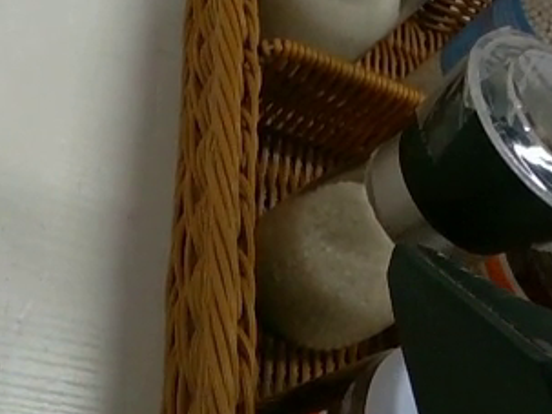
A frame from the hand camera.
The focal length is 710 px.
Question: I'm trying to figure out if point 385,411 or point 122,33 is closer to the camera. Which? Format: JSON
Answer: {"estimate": "point 385,411"}

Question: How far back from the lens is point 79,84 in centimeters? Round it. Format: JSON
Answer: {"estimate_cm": 29}

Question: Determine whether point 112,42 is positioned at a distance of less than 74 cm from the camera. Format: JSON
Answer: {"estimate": true}

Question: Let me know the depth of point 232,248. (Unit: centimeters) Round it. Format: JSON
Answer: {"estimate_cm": 22}

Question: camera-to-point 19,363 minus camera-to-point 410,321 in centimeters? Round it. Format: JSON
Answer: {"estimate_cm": 9}

